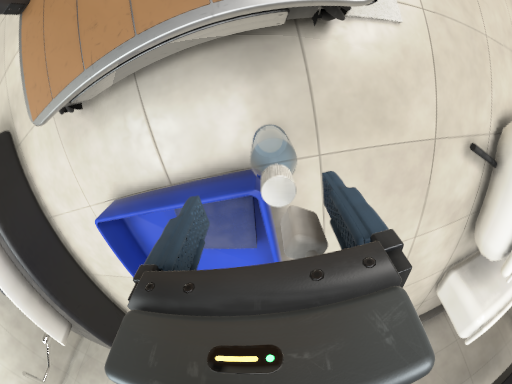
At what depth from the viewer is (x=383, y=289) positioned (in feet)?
0.148

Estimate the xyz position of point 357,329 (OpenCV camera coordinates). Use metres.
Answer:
(0.025, 0.034, 0.037)

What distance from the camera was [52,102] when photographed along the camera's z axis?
169 mm

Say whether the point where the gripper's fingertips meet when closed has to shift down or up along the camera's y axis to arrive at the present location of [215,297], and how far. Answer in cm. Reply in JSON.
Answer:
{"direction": "down", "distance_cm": 2.7}

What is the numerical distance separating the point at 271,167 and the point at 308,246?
0.315 feet

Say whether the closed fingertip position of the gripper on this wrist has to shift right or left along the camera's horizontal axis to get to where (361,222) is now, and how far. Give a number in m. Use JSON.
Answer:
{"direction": "right", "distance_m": 0.045}

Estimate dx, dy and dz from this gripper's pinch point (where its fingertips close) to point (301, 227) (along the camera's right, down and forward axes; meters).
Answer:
(0.024, 0.016, -0.032)

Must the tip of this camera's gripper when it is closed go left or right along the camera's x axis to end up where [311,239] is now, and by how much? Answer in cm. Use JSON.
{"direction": "right", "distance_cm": 2.9}

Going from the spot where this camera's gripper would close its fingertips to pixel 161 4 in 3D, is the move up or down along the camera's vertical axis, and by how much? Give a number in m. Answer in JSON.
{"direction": "up", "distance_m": 0.205}

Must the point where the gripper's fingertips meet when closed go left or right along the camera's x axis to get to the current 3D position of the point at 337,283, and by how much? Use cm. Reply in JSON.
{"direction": "right", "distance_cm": 1.9}

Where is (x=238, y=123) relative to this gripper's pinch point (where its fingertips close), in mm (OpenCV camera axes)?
(-35, -124, 177)

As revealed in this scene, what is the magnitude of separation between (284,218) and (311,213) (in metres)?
0.020

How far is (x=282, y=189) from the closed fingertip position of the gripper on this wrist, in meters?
0.030

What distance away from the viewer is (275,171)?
180 millimetres

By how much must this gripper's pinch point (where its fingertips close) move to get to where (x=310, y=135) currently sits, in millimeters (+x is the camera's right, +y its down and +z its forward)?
(92, -106, 183)

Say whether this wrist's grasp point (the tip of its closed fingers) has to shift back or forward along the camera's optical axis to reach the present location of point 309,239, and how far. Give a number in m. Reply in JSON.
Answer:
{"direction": "back", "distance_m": 0.038}

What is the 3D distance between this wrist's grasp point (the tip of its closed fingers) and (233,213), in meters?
0.233

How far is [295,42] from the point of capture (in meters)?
0.259

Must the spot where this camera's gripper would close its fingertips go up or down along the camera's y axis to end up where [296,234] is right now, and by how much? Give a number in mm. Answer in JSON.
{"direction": "down", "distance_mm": 19}
